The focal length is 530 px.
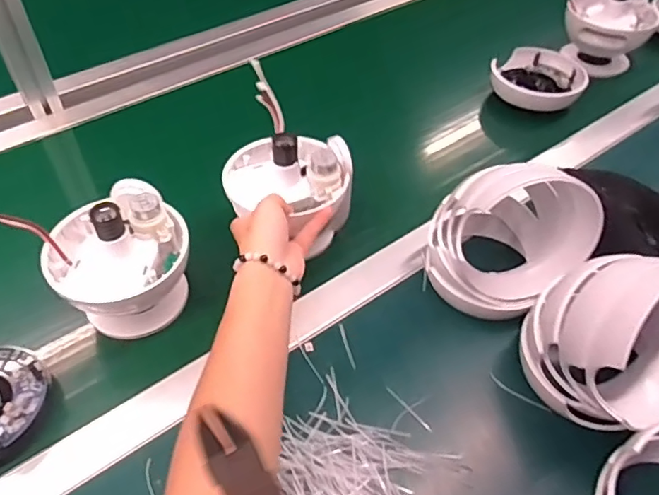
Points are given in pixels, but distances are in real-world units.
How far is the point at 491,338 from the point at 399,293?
89mm

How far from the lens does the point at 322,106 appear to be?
94.5 centimetres

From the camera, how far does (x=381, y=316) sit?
1.577 ft

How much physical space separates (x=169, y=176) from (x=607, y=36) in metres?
0.792

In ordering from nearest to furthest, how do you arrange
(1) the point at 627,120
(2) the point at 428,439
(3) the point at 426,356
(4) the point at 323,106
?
(2) the point at 428,439 < (3) the point at 426,356 < (1) the point at 627,120 < (4) the point at 323,106

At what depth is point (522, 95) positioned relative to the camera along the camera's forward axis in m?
0.705

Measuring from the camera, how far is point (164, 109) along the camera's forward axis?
1.031m

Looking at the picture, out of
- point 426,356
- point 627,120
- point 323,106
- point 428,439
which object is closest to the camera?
point 428,439

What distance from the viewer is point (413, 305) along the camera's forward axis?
0.493 m

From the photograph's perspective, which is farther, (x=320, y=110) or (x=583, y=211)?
(x=320, y=110)

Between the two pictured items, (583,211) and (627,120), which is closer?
(583,211)

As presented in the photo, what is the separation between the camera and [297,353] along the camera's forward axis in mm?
461

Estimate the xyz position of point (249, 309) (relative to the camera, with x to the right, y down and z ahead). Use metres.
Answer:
(-0.055, 0.043, 0.367)

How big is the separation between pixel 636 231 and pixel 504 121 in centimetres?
29.4

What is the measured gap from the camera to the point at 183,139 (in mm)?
1056

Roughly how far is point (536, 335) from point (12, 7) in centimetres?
65.2

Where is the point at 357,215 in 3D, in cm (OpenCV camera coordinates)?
(5.0, -5.9, 98.8)

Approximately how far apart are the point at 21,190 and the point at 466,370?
870 millimetres

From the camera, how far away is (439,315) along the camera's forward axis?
49.0 cm

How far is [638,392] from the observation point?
0.417 metres

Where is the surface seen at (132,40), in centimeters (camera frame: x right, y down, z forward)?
(-69.8, -73.1, 185.1)

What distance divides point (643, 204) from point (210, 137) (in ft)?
2.523
